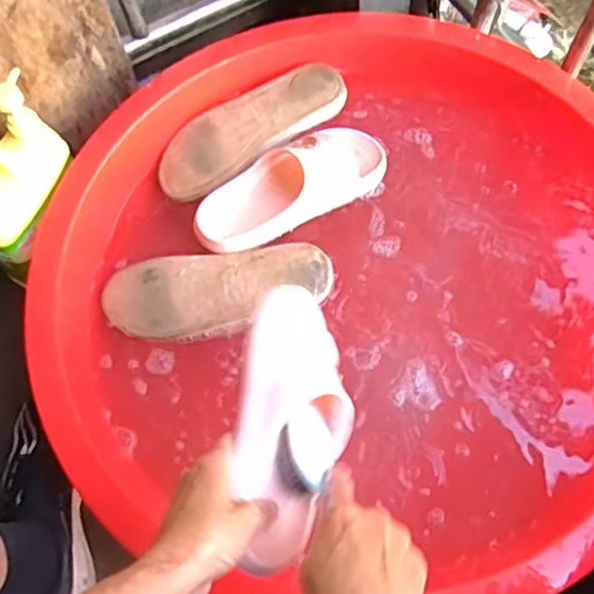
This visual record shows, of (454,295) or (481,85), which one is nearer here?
(454,295)

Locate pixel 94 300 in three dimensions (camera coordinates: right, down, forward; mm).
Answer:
(-223, 4, 709)

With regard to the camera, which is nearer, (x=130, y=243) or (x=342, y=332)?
(x=342, y=332)

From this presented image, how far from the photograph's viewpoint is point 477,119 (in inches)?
30.92

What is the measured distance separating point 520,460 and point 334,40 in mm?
553

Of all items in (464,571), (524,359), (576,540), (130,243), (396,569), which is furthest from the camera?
(130,243)

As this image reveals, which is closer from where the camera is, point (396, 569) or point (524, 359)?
point (396, 569)

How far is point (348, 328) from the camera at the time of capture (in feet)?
2.266

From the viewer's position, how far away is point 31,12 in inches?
27.33

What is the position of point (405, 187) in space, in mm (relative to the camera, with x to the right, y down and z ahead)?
(128, -130, 754)

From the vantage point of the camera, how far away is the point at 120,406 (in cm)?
66.7

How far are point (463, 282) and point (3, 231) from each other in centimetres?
50.1

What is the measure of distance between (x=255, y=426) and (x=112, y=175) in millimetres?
411

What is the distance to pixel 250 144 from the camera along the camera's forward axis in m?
0.777

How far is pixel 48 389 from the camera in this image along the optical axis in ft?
2.091

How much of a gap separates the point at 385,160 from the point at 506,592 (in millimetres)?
471

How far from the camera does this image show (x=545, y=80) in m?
0.765

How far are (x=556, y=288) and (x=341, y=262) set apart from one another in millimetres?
236

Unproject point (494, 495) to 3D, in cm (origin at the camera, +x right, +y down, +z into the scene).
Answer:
(19.3, 19.4, 62.0)

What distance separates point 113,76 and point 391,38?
360mm

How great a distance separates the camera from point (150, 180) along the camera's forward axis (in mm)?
798

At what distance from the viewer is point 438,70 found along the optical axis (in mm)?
802

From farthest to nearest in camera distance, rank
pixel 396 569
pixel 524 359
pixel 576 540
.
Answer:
pixel 524 359
pixel 576 540
pixel 396 569
